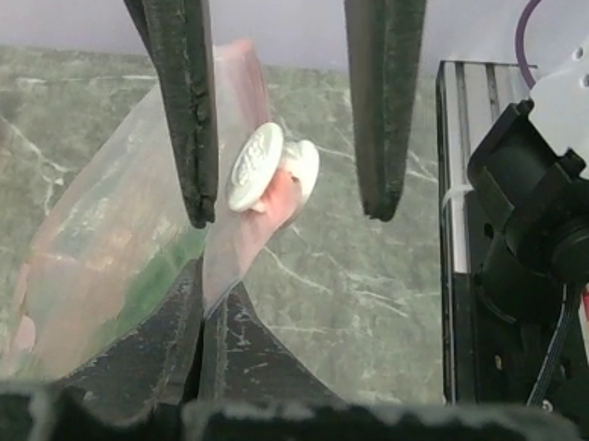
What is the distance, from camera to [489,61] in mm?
677

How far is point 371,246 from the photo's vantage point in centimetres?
50.8

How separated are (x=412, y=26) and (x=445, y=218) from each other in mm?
445

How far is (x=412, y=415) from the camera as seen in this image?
0.113 ft

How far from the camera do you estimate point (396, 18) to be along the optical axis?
0.323 ft

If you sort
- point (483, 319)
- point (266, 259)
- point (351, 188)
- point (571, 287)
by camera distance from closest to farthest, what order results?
point (571, 287)
point (483, 319)
point (266, 259)
point (351, 188)

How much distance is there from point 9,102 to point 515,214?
0.48 m

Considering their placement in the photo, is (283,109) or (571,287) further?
(283,109)

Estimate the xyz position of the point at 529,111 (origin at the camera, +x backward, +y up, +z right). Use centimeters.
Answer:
(-37.3, 6.1, 12.9)

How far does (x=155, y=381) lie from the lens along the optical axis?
0.263ft

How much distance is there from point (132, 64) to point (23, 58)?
12.0 centimetres

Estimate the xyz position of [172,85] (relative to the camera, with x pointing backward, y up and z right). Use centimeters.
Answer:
(-9.9, 2.1, -1.9)

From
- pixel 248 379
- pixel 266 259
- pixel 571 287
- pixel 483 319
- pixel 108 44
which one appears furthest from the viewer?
pixel 108 44

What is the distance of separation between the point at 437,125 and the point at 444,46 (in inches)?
4.07

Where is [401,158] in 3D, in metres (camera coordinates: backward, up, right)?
(-0.106, 0.010, 0.017)

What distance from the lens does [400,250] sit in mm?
505

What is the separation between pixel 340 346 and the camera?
44.7 centimetres

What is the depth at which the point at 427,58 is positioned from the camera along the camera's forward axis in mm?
678

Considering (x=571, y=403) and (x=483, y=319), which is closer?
(x=571, y=403)

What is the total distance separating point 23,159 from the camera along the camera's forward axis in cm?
56.5

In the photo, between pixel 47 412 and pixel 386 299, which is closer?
pixel 47 412

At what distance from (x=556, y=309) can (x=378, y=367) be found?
0.12 m
